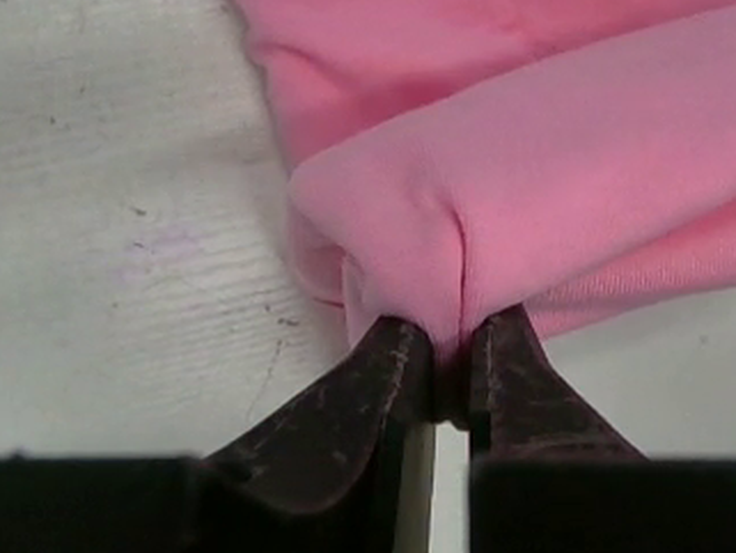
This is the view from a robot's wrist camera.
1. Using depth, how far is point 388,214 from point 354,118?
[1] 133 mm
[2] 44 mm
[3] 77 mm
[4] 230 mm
1
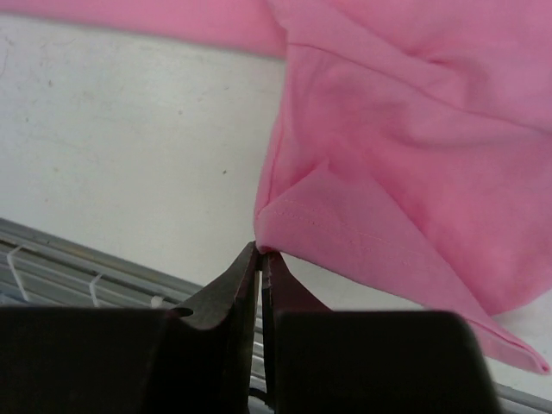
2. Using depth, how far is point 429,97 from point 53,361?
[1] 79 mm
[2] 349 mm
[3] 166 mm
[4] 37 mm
3
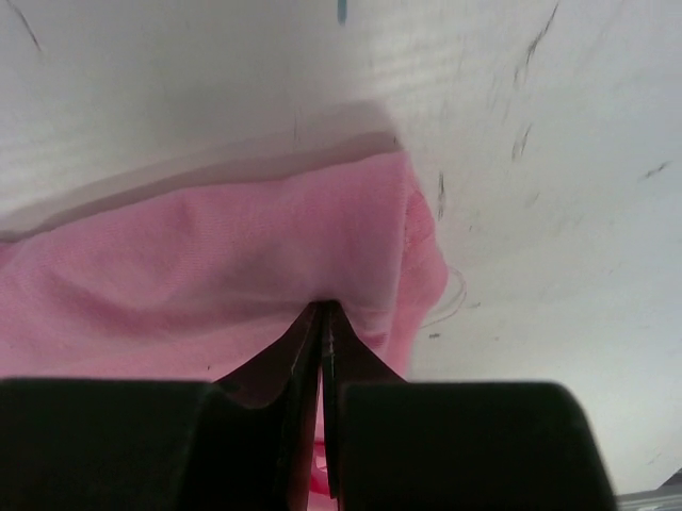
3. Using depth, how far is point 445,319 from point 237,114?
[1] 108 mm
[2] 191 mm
1
